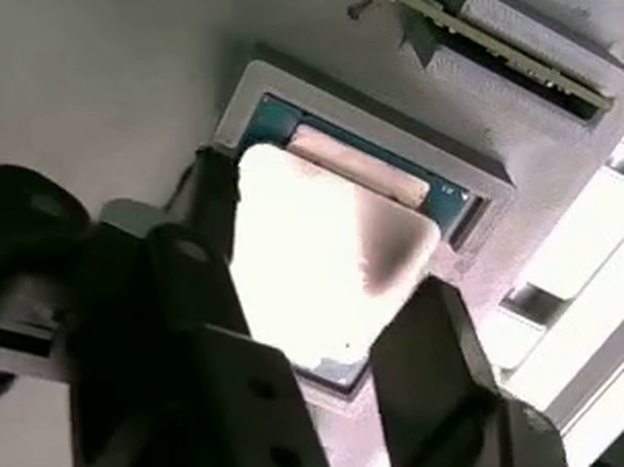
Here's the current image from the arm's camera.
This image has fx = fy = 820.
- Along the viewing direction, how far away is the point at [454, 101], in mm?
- Estimated at 166 millimeters.
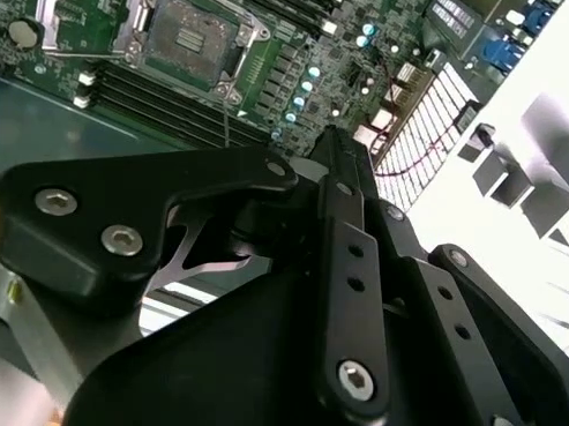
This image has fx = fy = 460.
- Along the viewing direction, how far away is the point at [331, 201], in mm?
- Estimated at 114 millimeters.
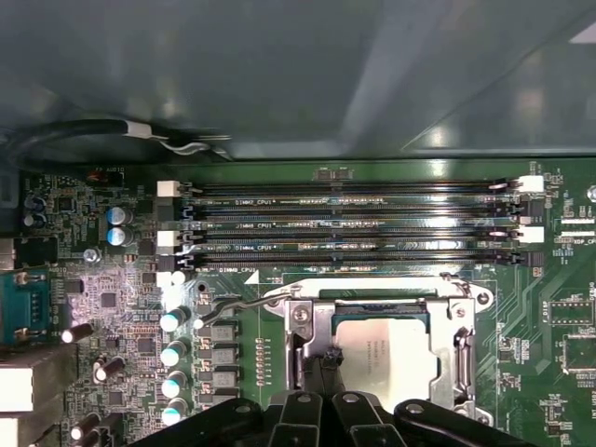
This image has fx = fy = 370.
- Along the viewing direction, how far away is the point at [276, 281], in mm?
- Estimated at 168 millimeters.
